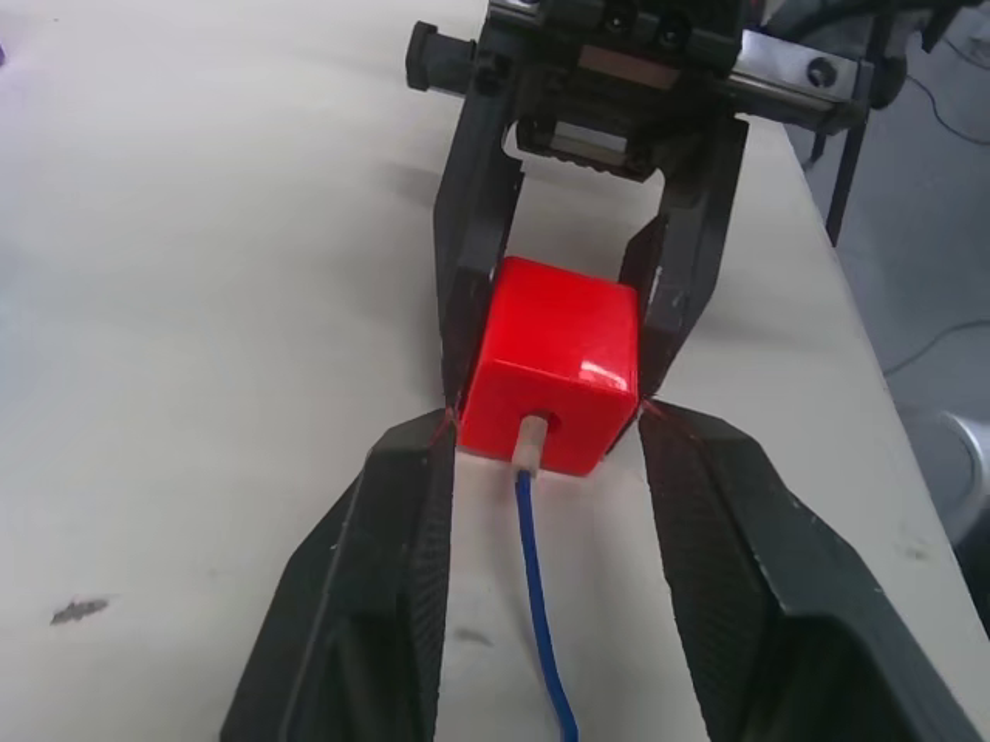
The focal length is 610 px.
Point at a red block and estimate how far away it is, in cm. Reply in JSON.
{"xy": [553, 364], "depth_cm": 10.5}
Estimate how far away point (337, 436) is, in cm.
12.1
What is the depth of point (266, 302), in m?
0.139
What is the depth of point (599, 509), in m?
0.120
